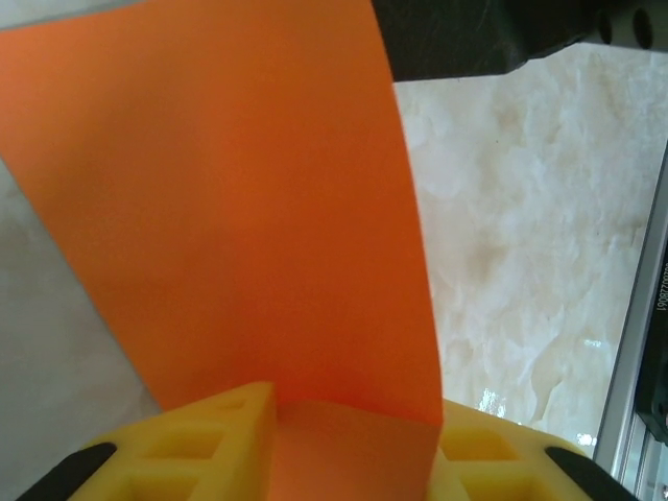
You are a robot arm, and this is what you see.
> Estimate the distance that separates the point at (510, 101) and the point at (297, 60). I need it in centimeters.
16.0 cm
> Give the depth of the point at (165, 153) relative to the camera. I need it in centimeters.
9.2 cm
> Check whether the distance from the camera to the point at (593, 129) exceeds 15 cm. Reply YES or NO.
YES
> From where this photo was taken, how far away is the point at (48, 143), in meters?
0.084 m
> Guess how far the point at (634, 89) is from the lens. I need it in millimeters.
294 mm
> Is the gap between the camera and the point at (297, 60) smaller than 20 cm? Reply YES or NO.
YES
